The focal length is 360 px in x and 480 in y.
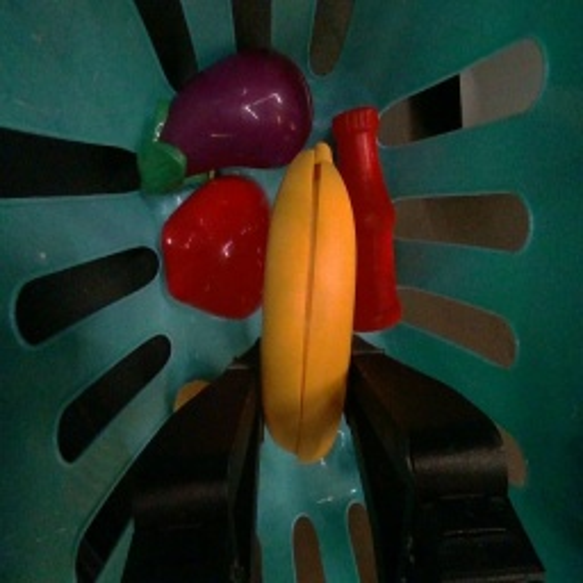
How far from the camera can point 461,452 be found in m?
0.07

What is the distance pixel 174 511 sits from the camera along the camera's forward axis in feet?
0.23

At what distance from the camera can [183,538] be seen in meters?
0.07

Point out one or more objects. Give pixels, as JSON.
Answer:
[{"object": "teal basket", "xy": [488, 342]}, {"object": "banana", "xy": [310, 297]}, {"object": "purple eggplant", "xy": [240, 110]}]

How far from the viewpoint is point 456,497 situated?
72mm

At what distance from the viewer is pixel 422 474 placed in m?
0.07

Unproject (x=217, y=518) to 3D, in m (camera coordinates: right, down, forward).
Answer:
(-0.015, 0.033, 0.070)

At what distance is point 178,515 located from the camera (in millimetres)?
69

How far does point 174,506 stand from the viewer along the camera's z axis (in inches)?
2.72

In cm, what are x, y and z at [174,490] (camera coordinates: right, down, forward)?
(-2.3, 2.9, 6.9)

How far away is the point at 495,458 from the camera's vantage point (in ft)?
0.24
